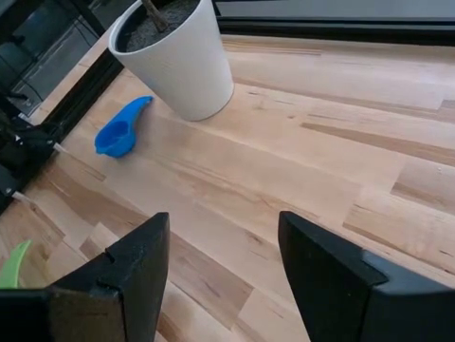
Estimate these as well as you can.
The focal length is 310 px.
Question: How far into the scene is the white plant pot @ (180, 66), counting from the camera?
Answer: 13.6 in

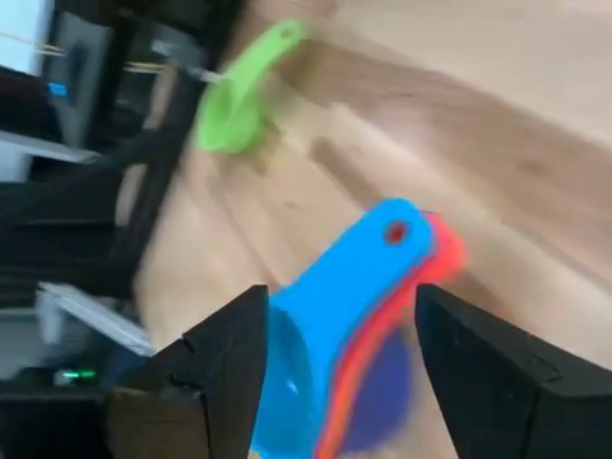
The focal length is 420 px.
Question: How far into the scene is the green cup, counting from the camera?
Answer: 14.1 in

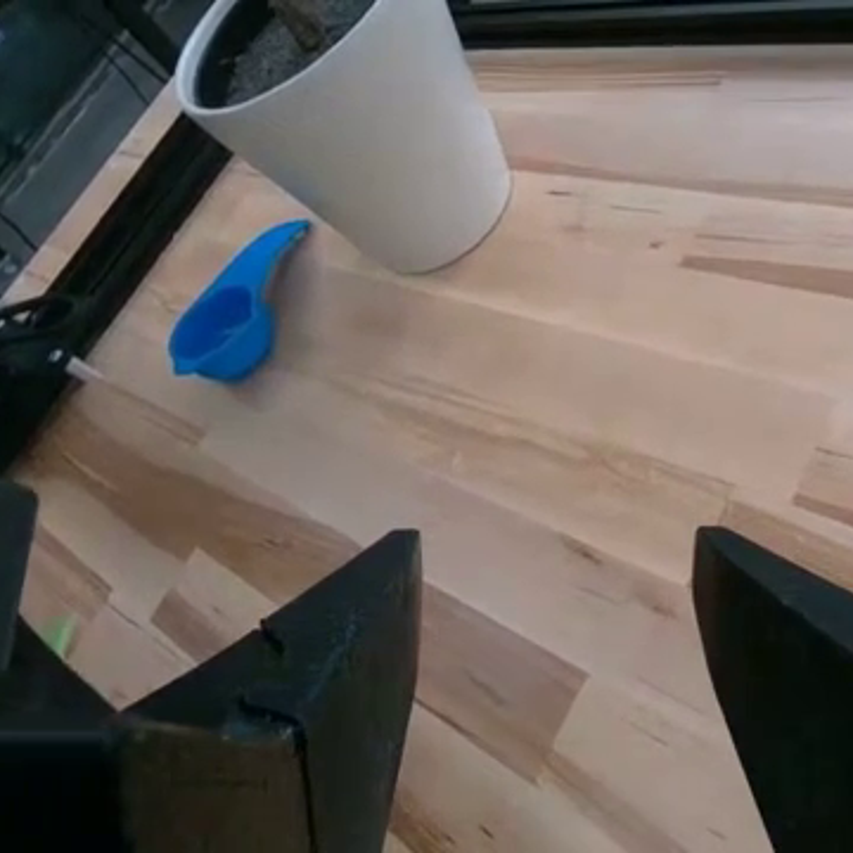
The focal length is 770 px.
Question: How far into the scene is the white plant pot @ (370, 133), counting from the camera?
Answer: 13.4 in

